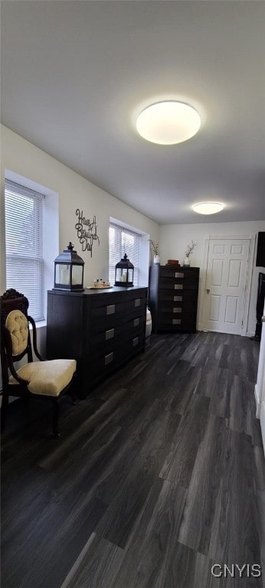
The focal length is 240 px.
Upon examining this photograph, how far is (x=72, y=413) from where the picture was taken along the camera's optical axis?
6.96 feet

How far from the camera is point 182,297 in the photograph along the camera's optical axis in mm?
5070

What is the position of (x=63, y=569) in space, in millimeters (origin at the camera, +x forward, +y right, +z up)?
(1018, -289, -1160)

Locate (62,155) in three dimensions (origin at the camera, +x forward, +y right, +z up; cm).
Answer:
(243, -70, 139)

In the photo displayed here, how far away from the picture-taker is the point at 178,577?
101cm

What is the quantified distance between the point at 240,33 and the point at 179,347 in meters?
3.75

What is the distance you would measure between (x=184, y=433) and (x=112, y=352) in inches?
46.1

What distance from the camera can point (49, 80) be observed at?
145 cm

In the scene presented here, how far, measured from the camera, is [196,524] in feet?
4.04

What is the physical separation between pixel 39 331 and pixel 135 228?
9.09ft

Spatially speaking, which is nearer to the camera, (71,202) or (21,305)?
(21,305)

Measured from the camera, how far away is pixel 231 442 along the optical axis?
73.0 inches

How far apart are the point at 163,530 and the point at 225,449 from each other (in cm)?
79

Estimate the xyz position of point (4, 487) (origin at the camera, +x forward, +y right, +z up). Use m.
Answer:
(1.38, -0.73, -1.10)

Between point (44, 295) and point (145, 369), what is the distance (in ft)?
5.17

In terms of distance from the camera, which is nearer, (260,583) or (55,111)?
(260,583)

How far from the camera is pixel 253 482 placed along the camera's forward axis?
4.90 ft

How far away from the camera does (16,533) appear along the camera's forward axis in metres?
1.15

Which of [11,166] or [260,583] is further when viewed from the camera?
[11,166]

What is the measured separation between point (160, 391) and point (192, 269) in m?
3.06

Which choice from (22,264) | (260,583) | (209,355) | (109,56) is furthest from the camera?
(209,355)

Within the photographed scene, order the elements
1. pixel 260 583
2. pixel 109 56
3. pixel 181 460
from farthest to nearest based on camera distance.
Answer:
pixel 181 460
pixel 109 56
pixel 260 583

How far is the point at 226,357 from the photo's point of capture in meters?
3.74
